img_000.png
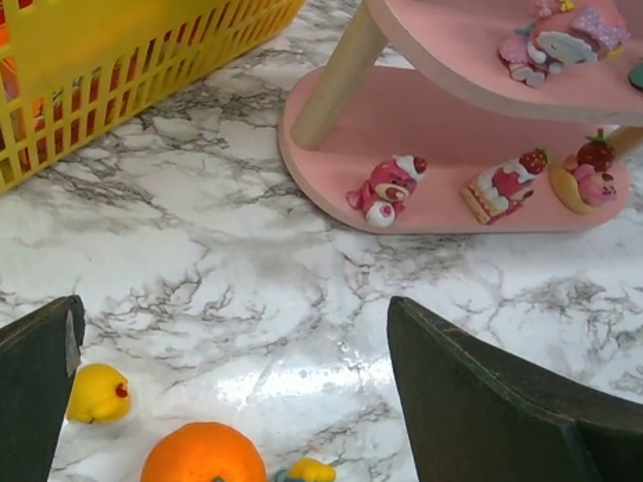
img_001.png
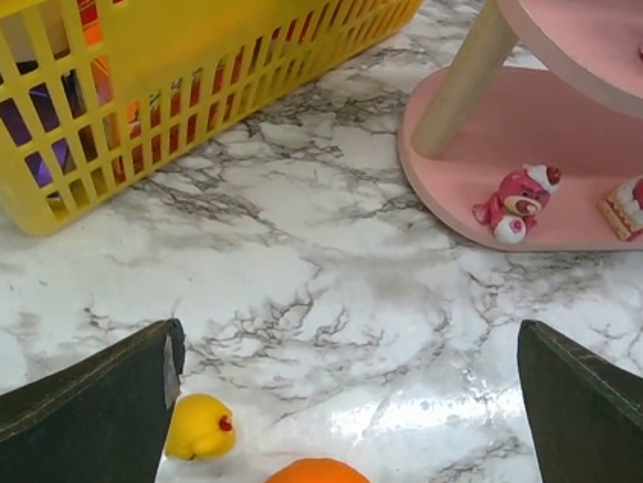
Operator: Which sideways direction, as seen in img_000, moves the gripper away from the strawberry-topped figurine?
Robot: Left
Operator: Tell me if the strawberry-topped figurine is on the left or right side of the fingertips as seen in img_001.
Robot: Right
